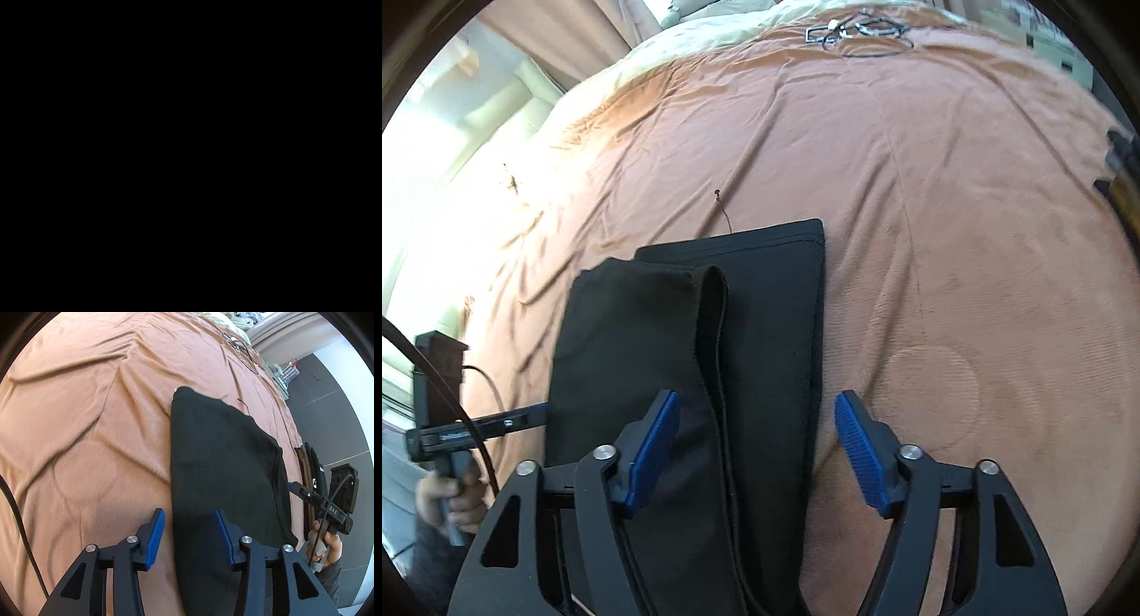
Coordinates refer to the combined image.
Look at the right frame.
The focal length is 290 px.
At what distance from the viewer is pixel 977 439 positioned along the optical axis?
6.50 inches

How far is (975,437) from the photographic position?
0.167 m

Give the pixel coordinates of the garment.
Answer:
(751,332)

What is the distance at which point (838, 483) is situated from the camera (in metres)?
0.189
